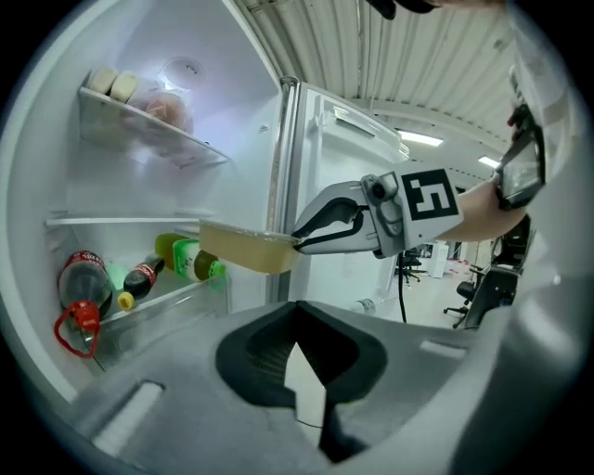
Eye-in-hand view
Prompt: Work out how far pixel (x=278, y=279) is from the camera's viewpoint. Answer in centimetres. Return JSON.
Response: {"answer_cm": 36.3}

Prompt: Depth to pixel (x=253, y=224), please. Answer in centimetres. Return JSON.
Response: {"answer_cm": 37.5}

Prompt: Quick one: depth of pixel (x=247, y=121) in centimetres? Return JSON.
Response: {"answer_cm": 35.4}

Prompt: quick check: pixel (x=237, y=218) or pixel (x=355, y=243) closer to cam? Return JSON.
Response: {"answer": "pixel (x=355, y=243)"}

Prompt: 30 centimetres: is pixel (x=392, y=184) farther than that from the camera? Return JSON.
Response: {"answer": false}

Prompt: Could you tell me how far apart pixel (x=247, y=121) and pixel (x=355, y=230) really are in centimetres? Return JSON.
Response: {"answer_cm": 46.3}

Prompt: distance pixel (x=355, y=243) and pixel (x=253, y=224)
Answer in centimetres. Return JSON.
Response: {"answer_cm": 29.0}

Prompt: distance from camera to pixel (x=355, y=230) in centimetres? Return JSON.
Response: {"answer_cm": 16.2}

